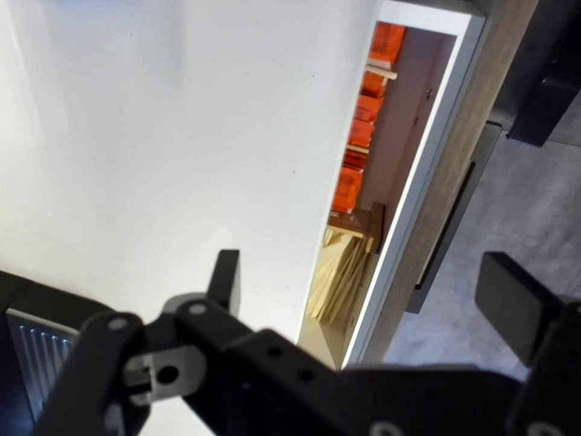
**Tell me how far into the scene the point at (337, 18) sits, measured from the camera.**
It's roughly 23.2 centimeters from the lens.

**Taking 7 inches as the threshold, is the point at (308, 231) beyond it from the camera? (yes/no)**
yes

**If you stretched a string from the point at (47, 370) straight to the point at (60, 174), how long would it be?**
Around 22.3 centimeters.

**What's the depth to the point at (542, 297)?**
Depth: 12.8 centimeters.

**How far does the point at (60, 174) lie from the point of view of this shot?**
The point at (60, 174) sits about 33.3 centimeters away.

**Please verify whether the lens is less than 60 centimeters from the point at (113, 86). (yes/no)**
yes

